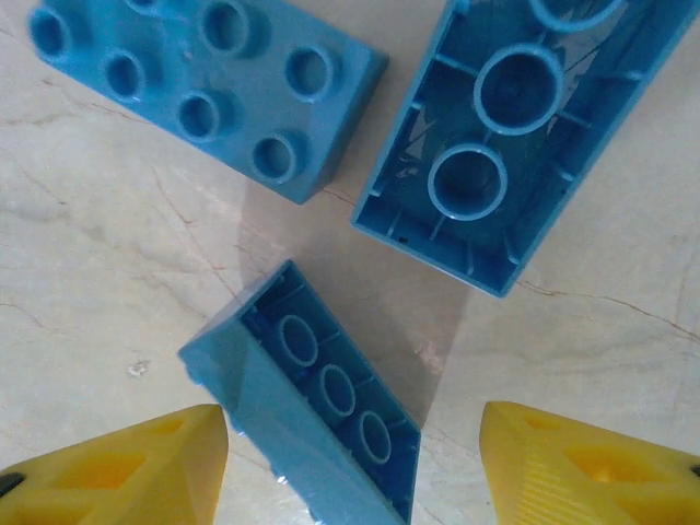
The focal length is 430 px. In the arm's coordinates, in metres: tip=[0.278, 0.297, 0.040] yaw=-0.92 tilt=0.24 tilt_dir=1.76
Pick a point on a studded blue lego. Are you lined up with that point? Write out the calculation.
Studded blue lego: at (208, 88)
Where the gripper would land: (362, 389)
Offset right in the image ~ -0.026 m
Offset up in the image ~ 0.069 m
Image right, in the arm's axes = (cos(yaw), sin(yaw)) = (cos(-0.92), sin(-0.92)) = (0.606, -0.796)
Image up, in the arm's axes = (-sin(yaw), cos(yaw)) = (0.796, 0.606)
Move = offset right * image right + offset up * image up = -0.026 * (0.606, -0.796) + 0.069 * (0.796, 0.606) = (0.039, 0.063) m
New position = tip + move = (0.278, 0.297) + (0.039, 0.063) = (0.317, 0.360) m
Length of the move = sqrt(0.039**2 + 0.063**2) = 0.074 m
Lined up (within 0.02 m)? 0.074 >= 0.02, so no
